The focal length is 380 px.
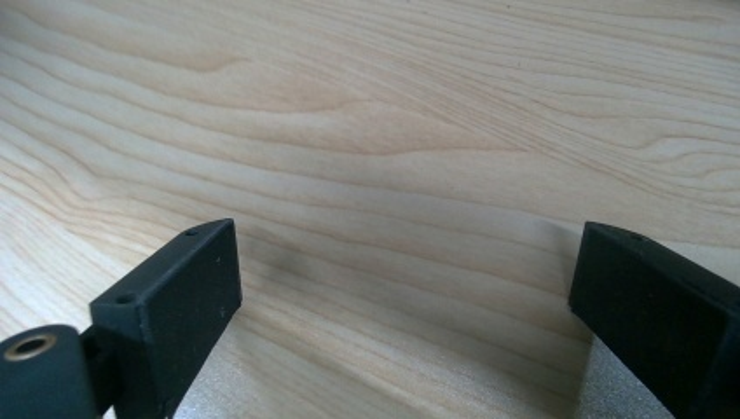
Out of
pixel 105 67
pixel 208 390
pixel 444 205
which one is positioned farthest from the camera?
pixel 105 67

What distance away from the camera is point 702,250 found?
121 mm

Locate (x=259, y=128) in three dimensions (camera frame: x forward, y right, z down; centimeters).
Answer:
(14.8, -4.3, -3.2)

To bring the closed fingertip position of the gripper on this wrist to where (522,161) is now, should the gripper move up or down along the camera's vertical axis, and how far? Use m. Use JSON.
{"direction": "up", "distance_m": 0.024}

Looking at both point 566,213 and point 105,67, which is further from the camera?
point 105,67

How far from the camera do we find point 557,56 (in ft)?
0.49

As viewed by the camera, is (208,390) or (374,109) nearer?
(208,390)

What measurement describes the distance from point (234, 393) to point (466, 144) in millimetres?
114

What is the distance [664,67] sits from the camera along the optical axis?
14.4 cm

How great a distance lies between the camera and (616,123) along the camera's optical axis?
138 mm

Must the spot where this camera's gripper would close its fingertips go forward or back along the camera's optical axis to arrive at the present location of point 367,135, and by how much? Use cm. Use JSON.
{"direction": "forward", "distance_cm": 3.1}

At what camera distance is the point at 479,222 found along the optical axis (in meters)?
0.13

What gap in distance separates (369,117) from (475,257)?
0.07 metres

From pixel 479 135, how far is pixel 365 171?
4.4 centimetres

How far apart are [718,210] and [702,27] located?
0.08 metres

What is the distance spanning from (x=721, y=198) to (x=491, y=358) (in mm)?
95

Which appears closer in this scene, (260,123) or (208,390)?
(208,390)

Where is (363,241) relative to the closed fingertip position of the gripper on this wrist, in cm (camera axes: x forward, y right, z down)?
(1.8, -1.1, 0.5)

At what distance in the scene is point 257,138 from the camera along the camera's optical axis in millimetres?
146

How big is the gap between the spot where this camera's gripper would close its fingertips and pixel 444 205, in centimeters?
2.7

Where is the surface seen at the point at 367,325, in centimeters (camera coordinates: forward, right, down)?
(12.1, -0.1, 3.7)

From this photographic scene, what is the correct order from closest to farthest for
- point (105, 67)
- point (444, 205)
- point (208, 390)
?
point (208, 390), point (444, 205), point (105, 67)

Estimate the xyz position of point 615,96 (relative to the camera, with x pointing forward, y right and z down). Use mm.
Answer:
(141, 92, -42)

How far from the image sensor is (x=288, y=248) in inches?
5.16

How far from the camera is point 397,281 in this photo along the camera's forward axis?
0.12m

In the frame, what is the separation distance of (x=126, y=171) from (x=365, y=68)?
102 mm

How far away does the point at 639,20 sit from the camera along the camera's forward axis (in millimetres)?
152
